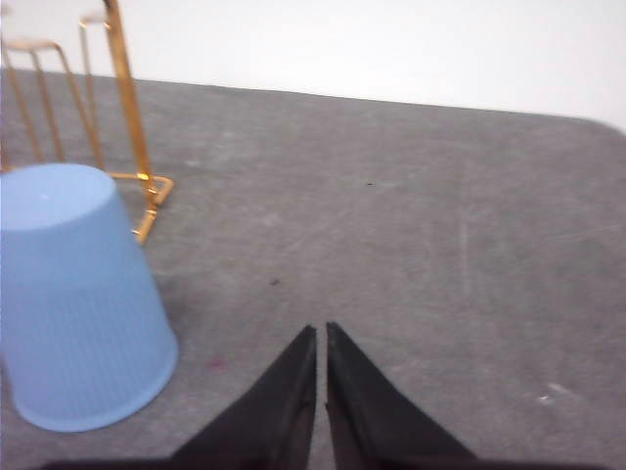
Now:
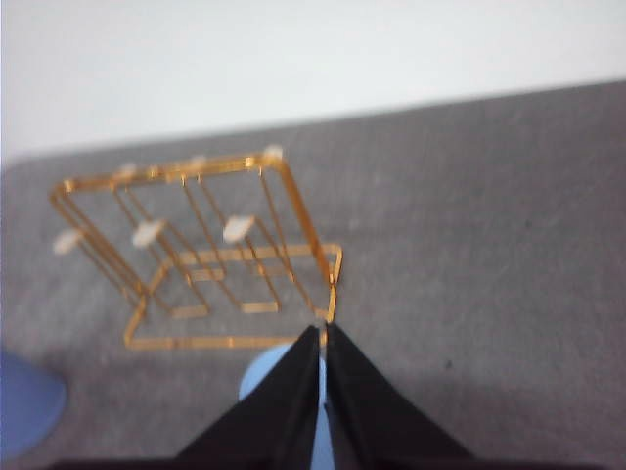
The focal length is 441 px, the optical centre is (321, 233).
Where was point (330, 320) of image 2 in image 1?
[142, 238]
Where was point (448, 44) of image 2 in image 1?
[314, 37]
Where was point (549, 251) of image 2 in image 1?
[386, 203]
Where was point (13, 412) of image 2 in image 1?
out of view
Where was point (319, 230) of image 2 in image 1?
[148, 163]
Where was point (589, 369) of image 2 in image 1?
[417, 290]
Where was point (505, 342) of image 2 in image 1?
[338, 266]
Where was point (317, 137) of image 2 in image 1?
[167, 96]
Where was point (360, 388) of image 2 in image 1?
on the gripper
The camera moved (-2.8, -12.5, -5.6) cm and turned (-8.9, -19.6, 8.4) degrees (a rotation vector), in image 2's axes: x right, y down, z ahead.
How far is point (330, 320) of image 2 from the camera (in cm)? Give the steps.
Match in image 1: (142, 238)
Lens distortion: small
Corrected for the turn = (142, 238) rotated by (8.9, 19.6, -8.4) degrees = (299, 185)
Disparity in y = 185 − 320 = -135 px
Pixels from centre = 185 − 233 = -48 px
Depth = (focal length × move down − pixels from centre × move ahead) / disparity = (441 × (-12.5) − (-48) × (-5.6)) / (-135) = (-5512.5 − 268.8) / (-135) = -5781.3 / (-135) = 42.8 cm
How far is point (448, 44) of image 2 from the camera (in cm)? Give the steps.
Match in image 1: (314, 37)
Lens distortion: small
Corrected for the turn = (314, 37) rotated by (8.9, 19.6, -8.4) degrees = (437, -72)
Disparity in y = -72 − 44 = -116 px
Pixels from centre = -72 − 233 = -305 px
Depth = (focal length × move down − pixels from centre × move ahead) / disparity = (441 × (-12.5) − (-305) × (-5.6)) / (-116) = (-5512.5 − 1708) / (-116) = -7220.5 / (-116) = 62.2 cm
